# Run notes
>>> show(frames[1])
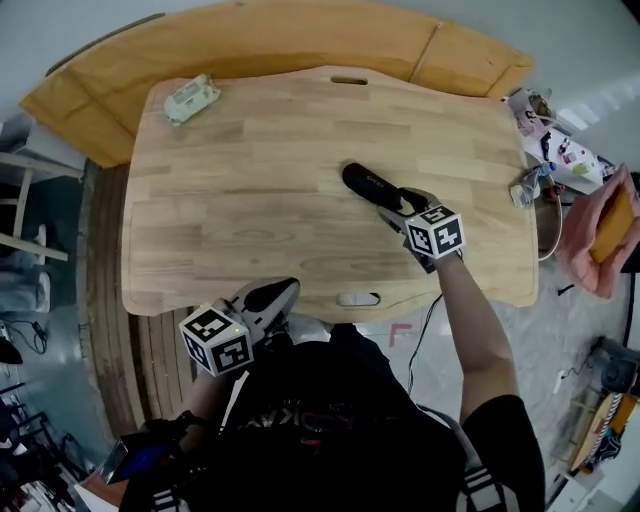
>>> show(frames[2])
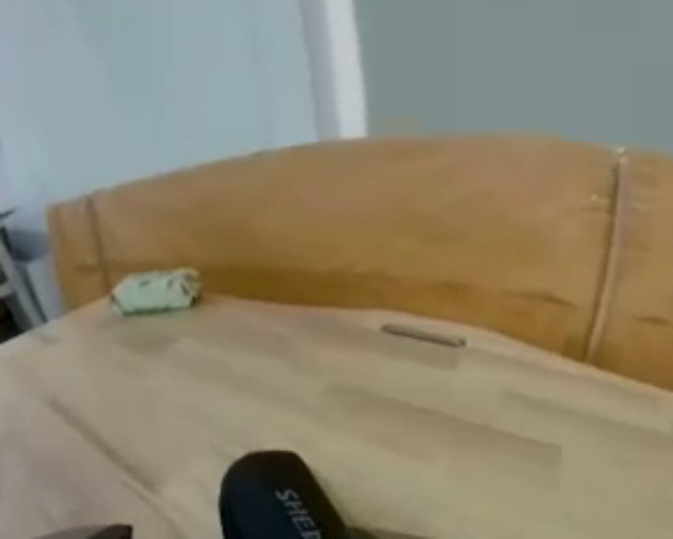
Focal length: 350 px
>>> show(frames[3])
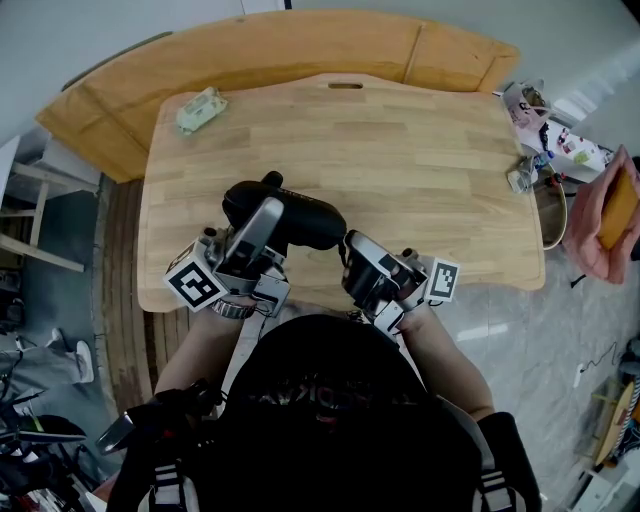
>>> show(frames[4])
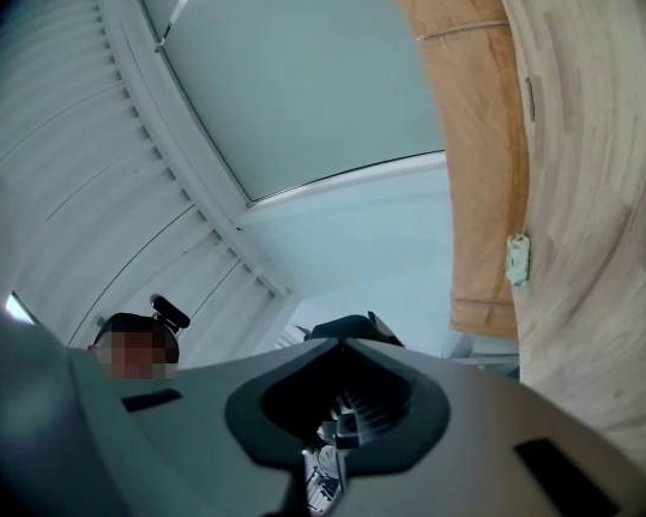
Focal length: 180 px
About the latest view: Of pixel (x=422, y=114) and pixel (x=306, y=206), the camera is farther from pixel (x=306, y=206).
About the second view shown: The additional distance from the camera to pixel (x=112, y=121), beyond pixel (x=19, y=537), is 0.717 meters.
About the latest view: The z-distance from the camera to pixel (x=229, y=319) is 1.777 meters.
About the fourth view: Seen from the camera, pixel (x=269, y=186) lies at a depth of 1.299 meters.
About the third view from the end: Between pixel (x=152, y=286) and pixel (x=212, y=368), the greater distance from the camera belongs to pixel (x=152, y=286).
